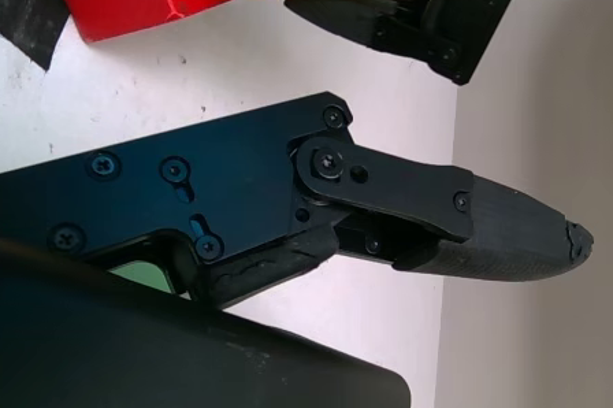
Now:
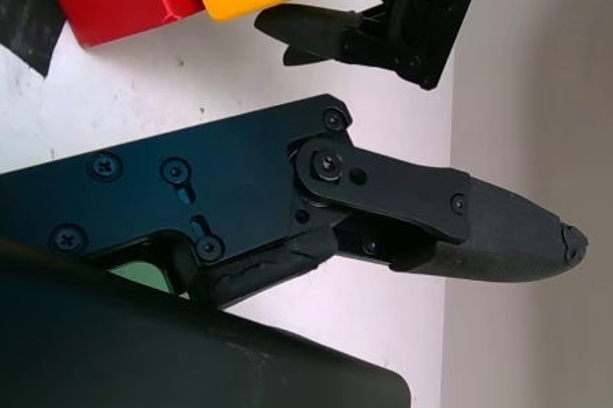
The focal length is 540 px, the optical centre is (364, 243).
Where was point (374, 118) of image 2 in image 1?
[377, 118]
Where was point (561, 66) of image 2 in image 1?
[566, 75]
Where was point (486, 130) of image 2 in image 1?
[489, 137]
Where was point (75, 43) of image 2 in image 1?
[78, 37]
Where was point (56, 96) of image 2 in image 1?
[57, 90]
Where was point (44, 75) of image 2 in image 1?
[45, 69]
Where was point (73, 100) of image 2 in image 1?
[74, 95]
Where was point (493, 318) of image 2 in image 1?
[490, 325]
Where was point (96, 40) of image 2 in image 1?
[99, 35]
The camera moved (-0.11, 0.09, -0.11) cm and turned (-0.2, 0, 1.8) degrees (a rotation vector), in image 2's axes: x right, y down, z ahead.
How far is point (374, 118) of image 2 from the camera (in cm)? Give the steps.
In image 1: (377, 118)
Lens distortion: small
Without the rotation = (377, 118) rotated by (0.2, 0, -1.8) degrees = (373, 116)
Parallax in y = 116 - 118 = -2 px, too small to triangulate
Estimated depth ≈ 54.1 cm
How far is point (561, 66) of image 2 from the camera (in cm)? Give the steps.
In image 1: (566, 75)
Lens distortion: small
Without the rotation = (566, 75) rotated by (0.2, 0, -1.8) degrees = (561, 67)
Parallax in y = 67 - 66 = 1 px, too small to triangulate
Estimated depth ≈ 107.7 cm
